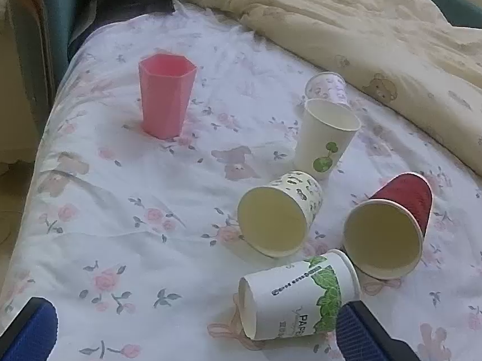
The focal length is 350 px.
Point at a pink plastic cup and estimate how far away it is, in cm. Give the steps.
Location: (166, 95)
Edge pixels: (141, 96), (190, 96)
Size in the image = 190 - 141 = 49 px
Real size ≈ 5.8 cm
Depth = focal length × real size / size in the image = 350 × 5.8 / 49 = 41.4 cm
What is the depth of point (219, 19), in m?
0.762
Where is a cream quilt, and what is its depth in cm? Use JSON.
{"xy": [446, 30], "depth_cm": 73.3}
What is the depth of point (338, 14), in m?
0.683
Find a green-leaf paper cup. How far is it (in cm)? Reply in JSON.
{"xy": [297, 303], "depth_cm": 23.3}
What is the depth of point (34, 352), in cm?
9.1
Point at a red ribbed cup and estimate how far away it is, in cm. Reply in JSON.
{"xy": [389, 228], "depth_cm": 28.9}
